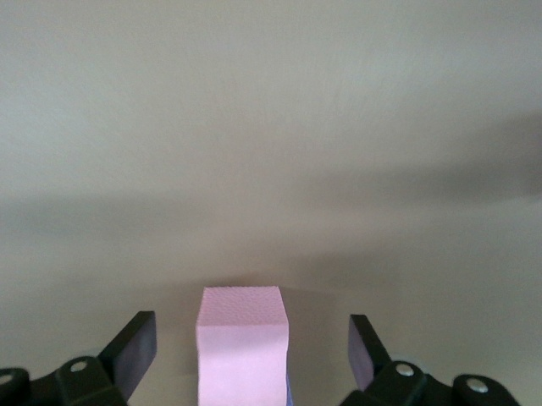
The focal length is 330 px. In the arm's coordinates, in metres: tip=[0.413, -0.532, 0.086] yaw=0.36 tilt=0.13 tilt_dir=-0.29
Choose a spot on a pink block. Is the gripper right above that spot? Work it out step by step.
Pink block: pixel (241, 329)
Going straight down, the gripper lands at: (247, 266)
Gap right in the picture ≈ -0.006 m
Gap up in the picture ≈ -0.015 m
Picture right, in the arm's axes = (cos(yaw), sin(yaw)) = (cos(0.36), sin(0.36)) = (0.936, 0.352)
Picture up, in the arm's axes = (-sin(yaw), cos(yaw)) = (-0.352, 0.936)
Move = gap right × picture right + gap up × picture up = -0.006 × (0.936, 0.352) + (-0.015) × (-0.352, 0.936) = (0.000, -0.016) m
Goal = tip + move = (0.413, -0.532) + (0.000, -0.016) = (0.413, -0.548) m
Distance to move = √(0.000² + (-0.016)²) = 0.016 m
Lined up (within 0.02 m)? 0.016 < 0.02, so yes
